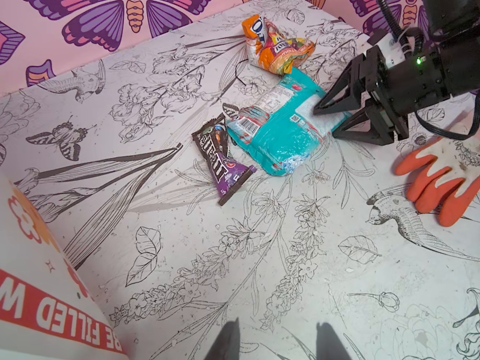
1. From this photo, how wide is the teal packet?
15.6 centimetres
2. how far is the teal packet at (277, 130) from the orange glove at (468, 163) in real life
27.1 centimetres
